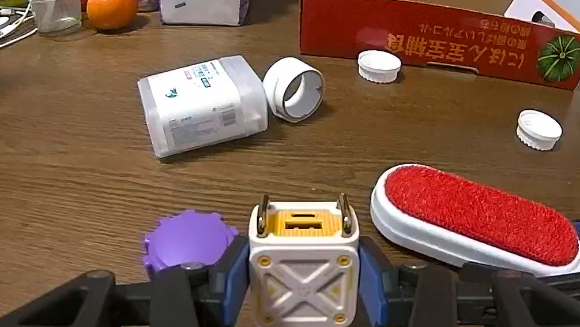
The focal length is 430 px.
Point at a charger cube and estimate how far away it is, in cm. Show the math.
Location: (304, 275)
Edge pixels: (249, 264), (359, 262)
Size in the image = √((359 − 249)² + (264 − 262)²) = 110 px
Physical size ≈ 3.5 cm
Depth = focal length × physical size ÷ size in the image = 430 × 3.5 ÷ 110 = 13.7 cm
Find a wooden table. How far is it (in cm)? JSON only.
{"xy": [48, 172], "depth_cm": 27.3}
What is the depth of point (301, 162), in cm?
30.2
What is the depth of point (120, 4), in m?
0.458
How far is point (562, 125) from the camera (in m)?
0.370
